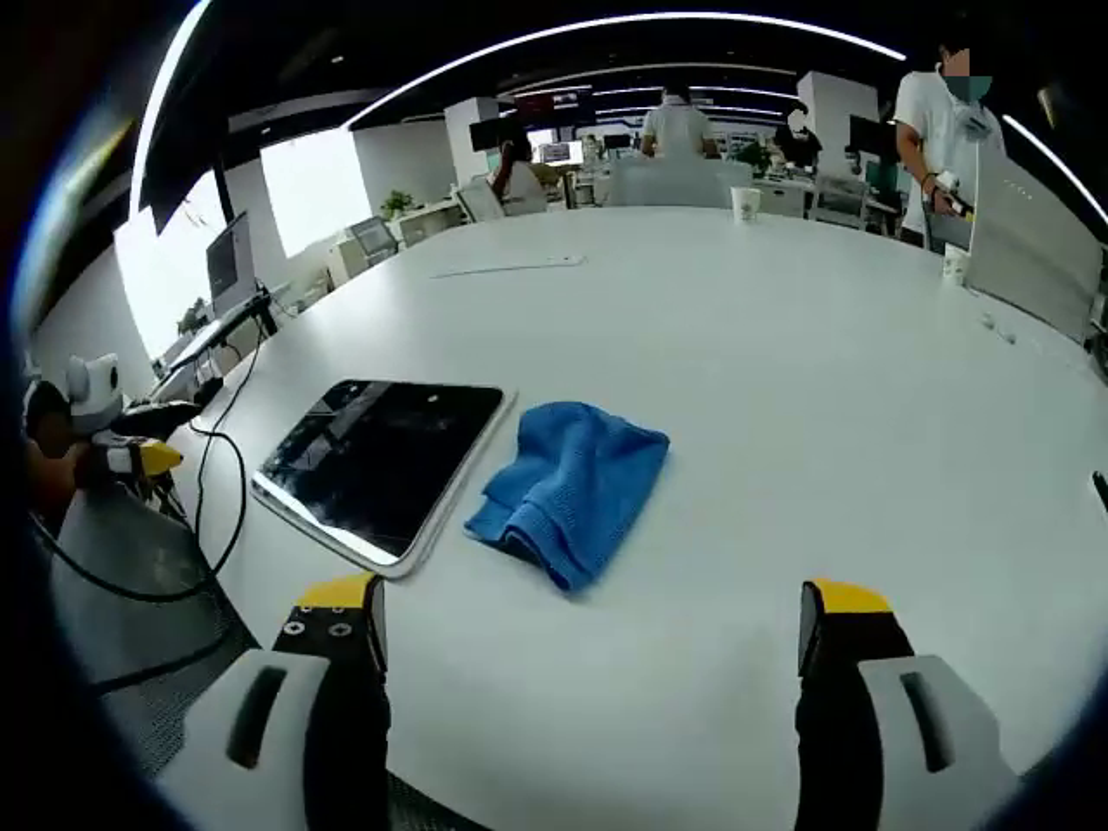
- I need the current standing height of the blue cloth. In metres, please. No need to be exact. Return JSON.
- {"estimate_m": 0.03}
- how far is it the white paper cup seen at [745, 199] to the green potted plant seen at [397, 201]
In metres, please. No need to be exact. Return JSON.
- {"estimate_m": 4.48}
